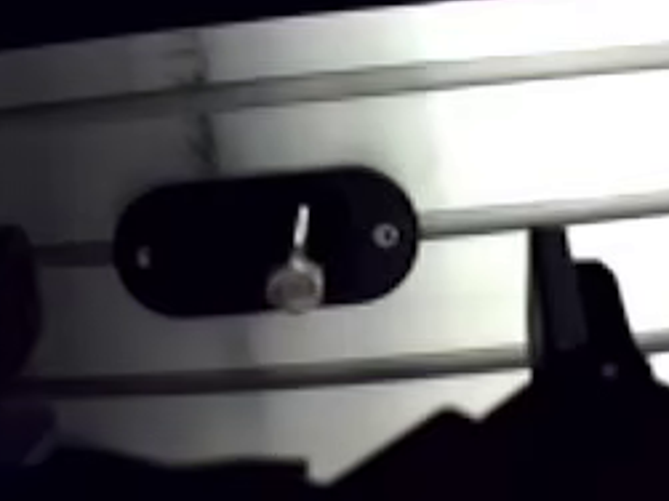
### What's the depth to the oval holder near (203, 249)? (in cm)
32.9 cm

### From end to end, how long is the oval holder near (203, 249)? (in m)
0.106 m

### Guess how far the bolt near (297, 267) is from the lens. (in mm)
293 mm

